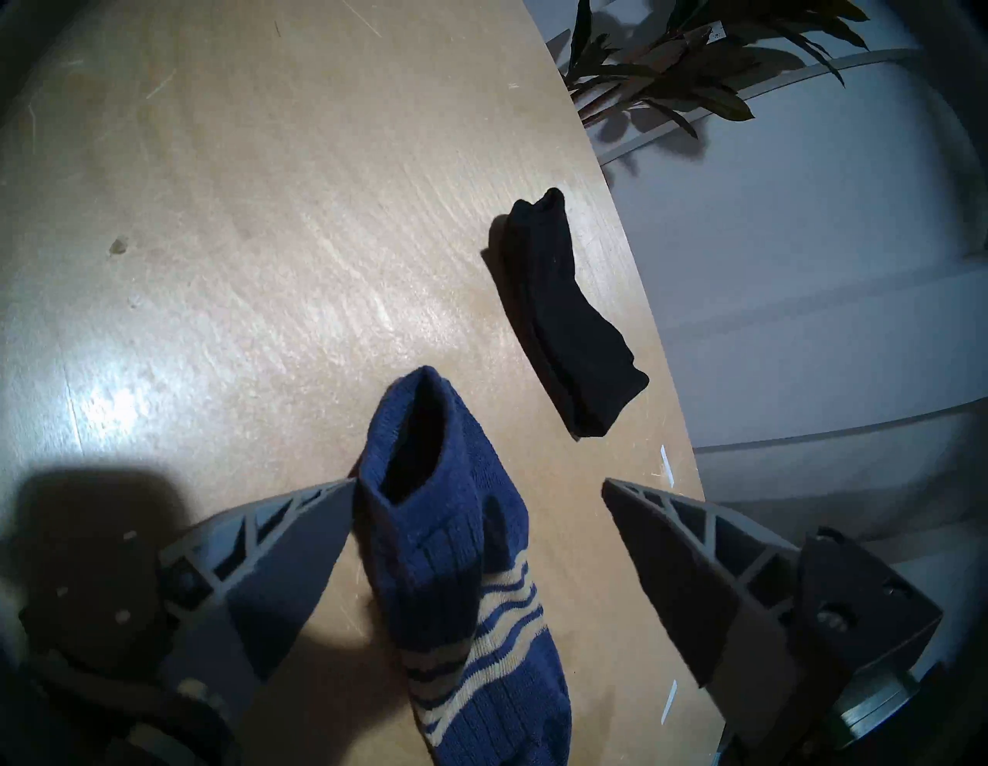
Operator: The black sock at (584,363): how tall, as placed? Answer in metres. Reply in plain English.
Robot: The black sock at (584,363) rises 0.031 m from the tabletop.
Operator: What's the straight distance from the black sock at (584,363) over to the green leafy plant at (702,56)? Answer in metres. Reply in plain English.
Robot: The straight-line distance between the black sock at (584,363) and the green leafy plant at (702,56) is 1.368 m.
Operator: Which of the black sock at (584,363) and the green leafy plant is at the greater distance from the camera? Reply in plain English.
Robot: Between the black sock at (584,363) and the green leafy plant, the one lying at greater depth is the green leafy plant.
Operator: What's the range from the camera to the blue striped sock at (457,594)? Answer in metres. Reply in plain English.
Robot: In this image, the depth of the blue striped sock at (457,594) is roughly 0.120 m.
